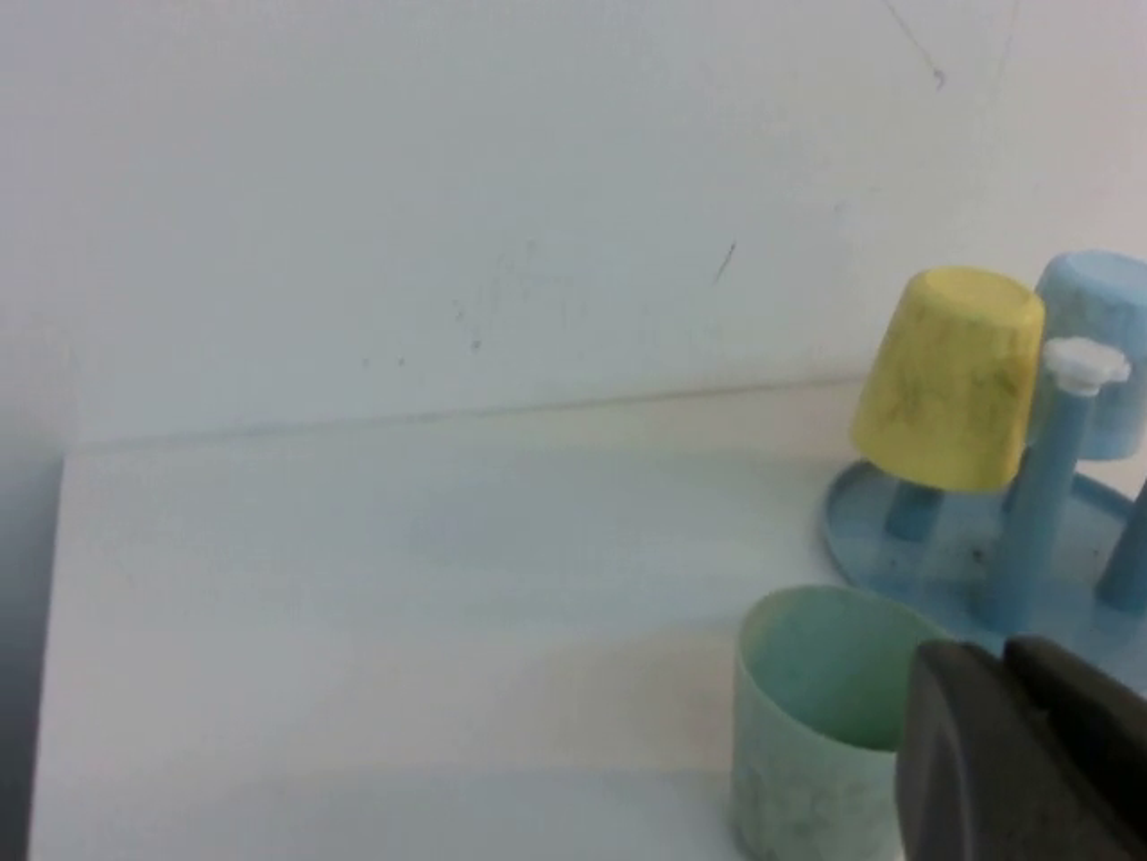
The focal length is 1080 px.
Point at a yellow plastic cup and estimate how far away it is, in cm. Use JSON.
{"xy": [945, 402], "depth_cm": 46.6}
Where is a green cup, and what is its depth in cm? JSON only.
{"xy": [821, 650], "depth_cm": 38.1}
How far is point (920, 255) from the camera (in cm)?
64.5
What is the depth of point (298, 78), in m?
0.466
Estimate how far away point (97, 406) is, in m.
0.523
